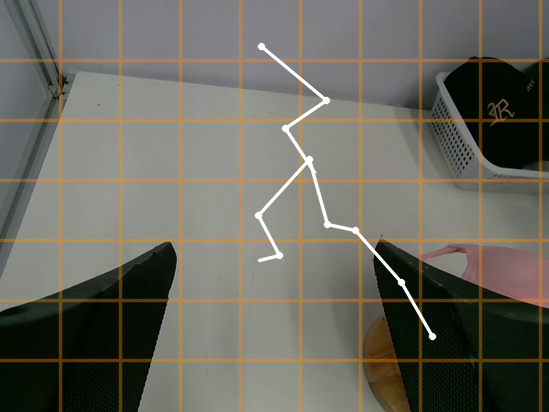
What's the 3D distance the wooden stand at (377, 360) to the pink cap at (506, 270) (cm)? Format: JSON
{"value_cm": 21.0}

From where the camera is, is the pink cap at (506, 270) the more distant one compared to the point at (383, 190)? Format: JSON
{"value": false}

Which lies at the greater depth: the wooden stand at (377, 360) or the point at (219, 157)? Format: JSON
{"value": "point at (219, 157)"}

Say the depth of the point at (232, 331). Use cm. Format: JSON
{"value_cm": 42.2}

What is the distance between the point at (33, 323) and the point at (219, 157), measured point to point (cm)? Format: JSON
{"value_cm": 51.4}

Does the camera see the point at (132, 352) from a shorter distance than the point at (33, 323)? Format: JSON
{"value": false}

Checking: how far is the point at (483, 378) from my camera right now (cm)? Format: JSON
{"value_cm": 7.1}

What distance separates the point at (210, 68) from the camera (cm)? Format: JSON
{"value_cm": 63.2}

